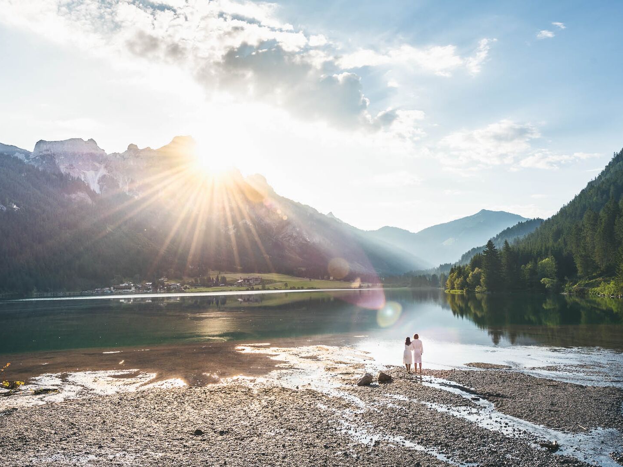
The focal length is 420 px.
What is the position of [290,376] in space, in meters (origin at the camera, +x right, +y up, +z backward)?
(-1.78, -11.73, -33.89)

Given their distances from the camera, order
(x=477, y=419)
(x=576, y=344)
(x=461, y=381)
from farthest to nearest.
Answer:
(x=576, y=344), (x=461, y=381), (x=477, y=419)

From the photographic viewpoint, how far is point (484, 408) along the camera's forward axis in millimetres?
24109

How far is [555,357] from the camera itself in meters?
40.0

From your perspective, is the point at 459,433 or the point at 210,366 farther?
the point at 210,366

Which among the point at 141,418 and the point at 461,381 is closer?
the point at 141,418

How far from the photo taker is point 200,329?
7013cm

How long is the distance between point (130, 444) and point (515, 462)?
54.7 ft

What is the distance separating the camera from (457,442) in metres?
18.8

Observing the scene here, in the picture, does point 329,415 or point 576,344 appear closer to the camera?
point 329,415

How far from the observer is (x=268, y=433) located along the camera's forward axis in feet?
67.0

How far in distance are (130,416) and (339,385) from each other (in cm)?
1431

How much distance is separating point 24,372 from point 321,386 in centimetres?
2694

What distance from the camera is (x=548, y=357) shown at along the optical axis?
40.2 metres

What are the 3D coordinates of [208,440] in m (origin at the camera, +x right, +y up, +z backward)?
(-4.85, -9.77, -19.46)

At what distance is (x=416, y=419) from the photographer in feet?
73.0

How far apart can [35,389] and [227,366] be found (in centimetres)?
1515

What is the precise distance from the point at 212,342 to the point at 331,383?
93.3 ft

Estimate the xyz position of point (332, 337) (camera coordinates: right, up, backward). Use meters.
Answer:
(2.84, -14.81, -58.81)

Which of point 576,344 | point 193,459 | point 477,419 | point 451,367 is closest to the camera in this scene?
point 193,459

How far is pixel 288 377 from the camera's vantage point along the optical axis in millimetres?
33730

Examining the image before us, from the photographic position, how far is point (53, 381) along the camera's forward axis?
32.8 meters

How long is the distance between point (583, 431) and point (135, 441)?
21.1 metres
